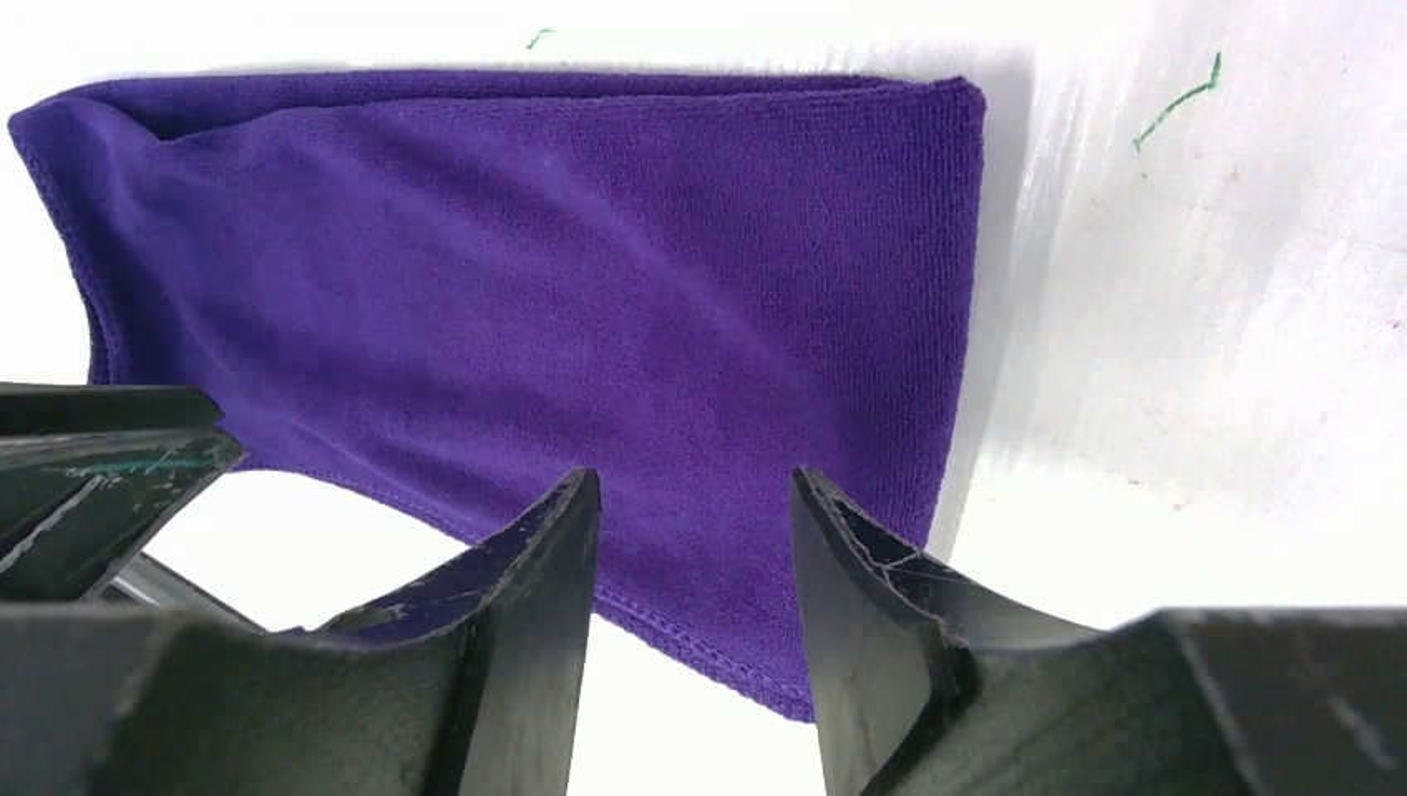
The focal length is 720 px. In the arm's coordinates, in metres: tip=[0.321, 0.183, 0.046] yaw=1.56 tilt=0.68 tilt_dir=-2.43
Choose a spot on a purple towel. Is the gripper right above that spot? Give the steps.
Purple towel: pixel (490, 277)
Spot straight below the gripper: (757, 421)
Gap right in the picture ≈ -0.080 m
Gap up in the picture ≈ 0.028 m
Picture right, in the arm's axes = (cos(yaw), sin(yaw)) = (cos(1.56), sin(1.56)) = (0.011, 1.000)
Picture up, in the arm's axes = (-sin(yaw), cos(yaw)) = (-1.000, 0.011)
Move = gap right × picture right + gap up × picture up = -0.080 × (0.011, 1.000) + 0.028 × (-1.000, 0.011) = (-0.029, -0.080) m
Goal = tip + move = (0.321, 0.183) + (-0.029, -0.080) = (0.292, 0.103) m
Distance to move = √((-0.029)² + (-0.080)²) = 0.085 m
Lined up (within 0.02 m)? 0.085 ≥ 0.02, so no
